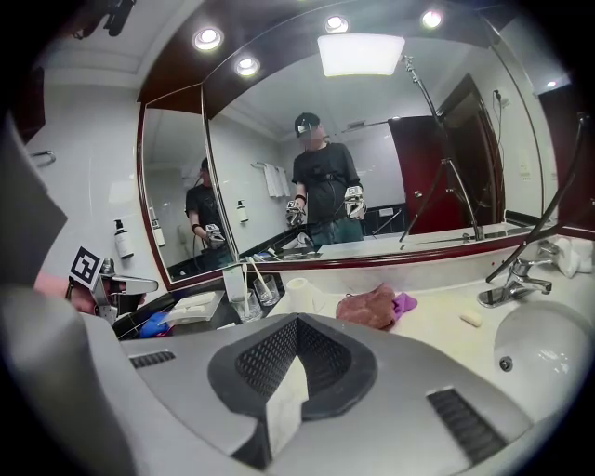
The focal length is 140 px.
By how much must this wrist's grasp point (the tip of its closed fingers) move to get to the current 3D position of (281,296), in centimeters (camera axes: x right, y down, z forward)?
(-6.3, 16.0, 41.5)

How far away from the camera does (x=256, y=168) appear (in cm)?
125.9

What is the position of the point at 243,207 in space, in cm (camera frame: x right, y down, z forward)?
(-42.0, -25.2, 99.1)

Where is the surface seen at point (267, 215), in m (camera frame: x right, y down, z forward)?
(-0.319, -0.261, 1.363)

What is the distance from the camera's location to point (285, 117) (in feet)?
4.18

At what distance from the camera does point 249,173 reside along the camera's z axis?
116.9 cm

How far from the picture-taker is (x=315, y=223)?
3.523 ft

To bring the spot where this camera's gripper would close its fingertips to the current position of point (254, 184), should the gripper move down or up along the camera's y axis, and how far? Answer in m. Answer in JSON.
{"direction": "up", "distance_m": 0.585}

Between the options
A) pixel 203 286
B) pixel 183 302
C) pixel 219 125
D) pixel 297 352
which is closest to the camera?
pixel 297 352

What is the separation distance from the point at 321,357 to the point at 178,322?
646 millimetres

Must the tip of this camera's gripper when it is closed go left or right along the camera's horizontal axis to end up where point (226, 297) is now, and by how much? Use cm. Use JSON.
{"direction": "left", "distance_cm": 33.2}

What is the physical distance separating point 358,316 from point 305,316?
28.3 centimetres

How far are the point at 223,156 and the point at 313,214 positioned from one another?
0.84 metres

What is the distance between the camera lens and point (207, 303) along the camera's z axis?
0.48 meters

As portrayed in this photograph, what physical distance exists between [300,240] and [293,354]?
141.8cm

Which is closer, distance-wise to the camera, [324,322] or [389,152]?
[324,322]

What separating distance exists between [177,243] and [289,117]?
6.528 feet

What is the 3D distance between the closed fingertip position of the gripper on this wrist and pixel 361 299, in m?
0.33

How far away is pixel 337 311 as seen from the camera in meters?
0.36

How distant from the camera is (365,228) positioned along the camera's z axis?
232.0 cm

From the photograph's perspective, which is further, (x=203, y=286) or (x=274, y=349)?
(x=203, y=286)

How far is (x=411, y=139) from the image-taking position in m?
1.06

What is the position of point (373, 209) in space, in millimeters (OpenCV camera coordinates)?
(1257, -540, 2183)

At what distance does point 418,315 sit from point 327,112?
6.441ft

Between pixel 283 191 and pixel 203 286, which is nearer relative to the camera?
pixel 203 286

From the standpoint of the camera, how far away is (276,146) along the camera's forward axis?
1663 mm

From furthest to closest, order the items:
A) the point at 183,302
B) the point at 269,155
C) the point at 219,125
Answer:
the point at 269,155 → the point at 219,125 → the point at 183,302
